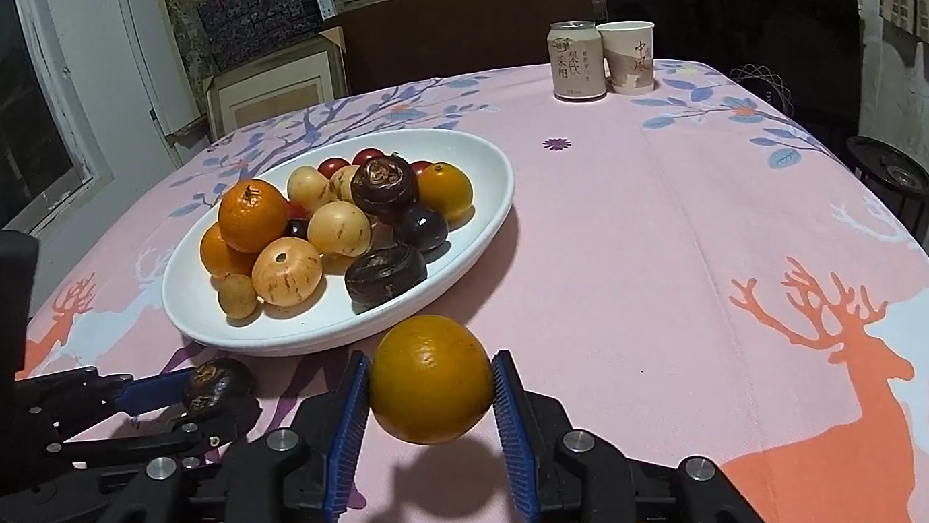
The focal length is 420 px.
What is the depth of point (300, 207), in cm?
29.2
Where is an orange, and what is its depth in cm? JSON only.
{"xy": [431, 377], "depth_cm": 10.3}
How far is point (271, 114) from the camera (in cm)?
140.2
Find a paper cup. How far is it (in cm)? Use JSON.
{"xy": [626, 40], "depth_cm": 38.5}
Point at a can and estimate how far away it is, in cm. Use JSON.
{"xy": [577, 64], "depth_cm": 41.1}
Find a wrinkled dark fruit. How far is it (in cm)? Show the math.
Pixel: (382, 274)
Opposite edges: (348, 291), (421, 255)
Span in pixels = √((421 - 348)² + (291 - 255)²) = 81 px
True span ≈ 4.2 cm
Depth = focal length × true span / span in pixels = 420 × 4.2 / 81 = 21.8 cm
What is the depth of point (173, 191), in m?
0.504
